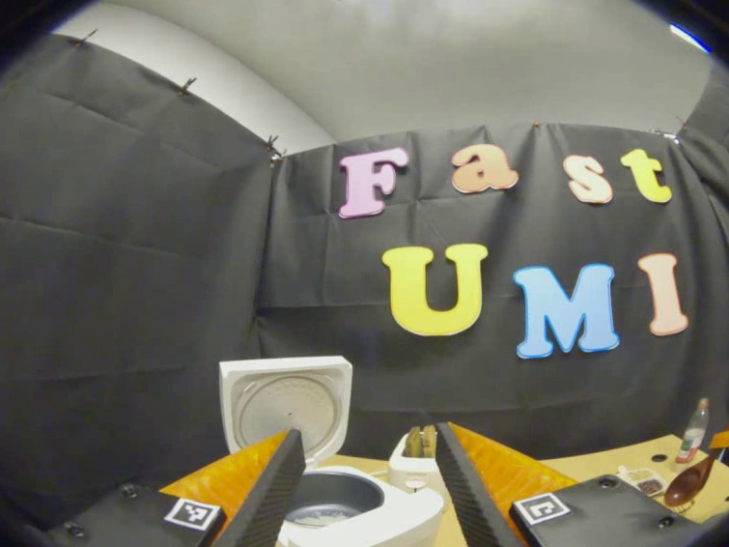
Q1. So how far is pixel (200, 447) from pixel (196, 501), in cm? Leave out the unit.
A1. 104.4

Q2. Let me check the distance from pixel (255, 300) to pixel (132, 442). Give it in cm. Leave out the unit.
A2. 79.4

Q3. Estimate the camera's range to pixel (196, 501). Give it in cm. Leave out the unit.
A3. 6.1

